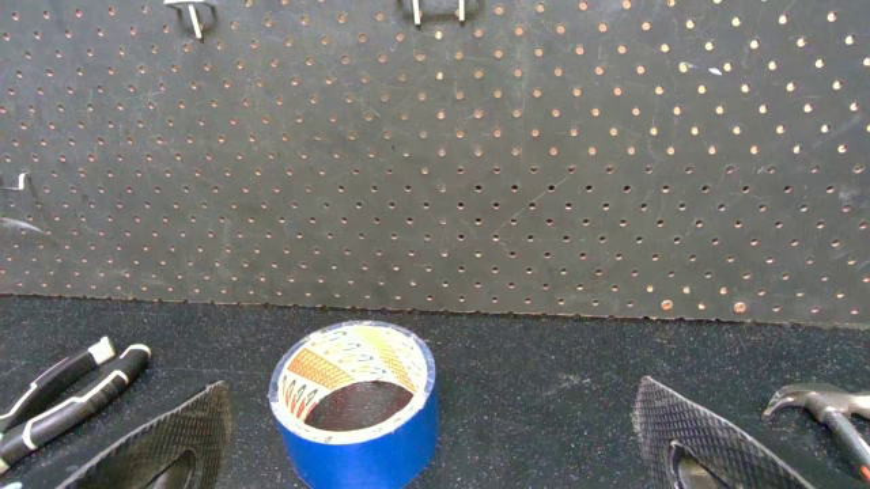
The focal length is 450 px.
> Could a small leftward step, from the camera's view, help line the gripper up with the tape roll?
yes
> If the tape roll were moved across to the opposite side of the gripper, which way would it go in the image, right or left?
right
